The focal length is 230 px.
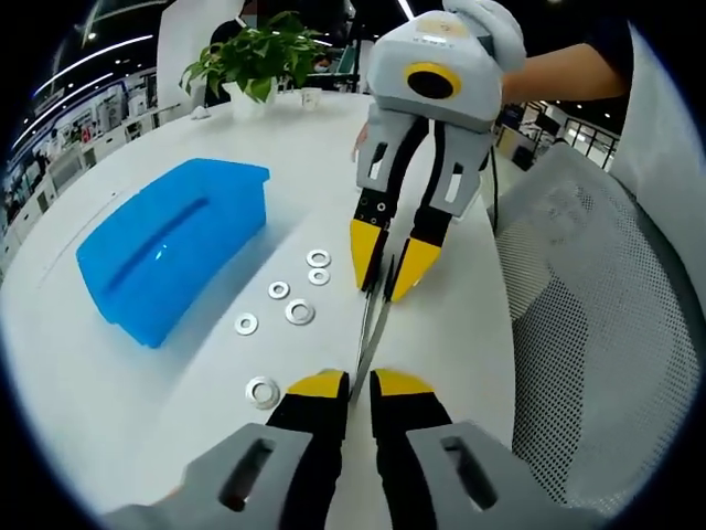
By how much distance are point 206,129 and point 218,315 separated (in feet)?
2.002

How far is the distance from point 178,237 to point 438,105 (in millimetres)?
240

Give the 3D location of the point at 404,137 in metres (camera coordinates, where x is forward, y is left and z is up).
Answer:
(0.131, -0.032, 0.083)

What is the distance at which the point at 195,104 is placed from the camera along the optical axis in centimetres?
148.5

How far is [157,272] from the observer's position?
9.9cm

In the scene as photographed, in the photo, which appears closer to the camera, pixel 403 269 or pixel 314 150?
pixel 403 269

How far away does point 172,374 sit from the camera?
10.1 centimetres

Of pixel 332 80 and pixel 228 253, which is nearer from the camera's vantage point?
pixel 228 253

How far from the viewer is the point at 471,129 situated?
113 millimetres

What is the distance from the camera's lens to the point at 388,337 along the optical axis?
0.476ft

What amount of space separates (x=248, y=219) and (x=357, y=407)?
16.3 cm

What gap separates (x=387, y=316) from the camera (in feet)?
0.514

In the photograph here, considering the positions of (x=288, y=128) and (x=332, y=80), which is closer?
(x=288, y=128)

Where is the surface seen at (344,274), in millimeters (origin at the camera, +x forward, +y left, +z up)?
(178, 7, -6)

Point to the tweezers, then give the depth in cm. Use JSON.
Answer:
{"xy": [375, 332], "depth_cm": 14.7}

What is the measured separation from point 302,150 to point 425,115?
0.285 m

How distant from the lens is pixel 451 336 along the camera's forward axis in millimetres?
150

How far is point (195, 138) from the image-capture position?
40.8 centimetres
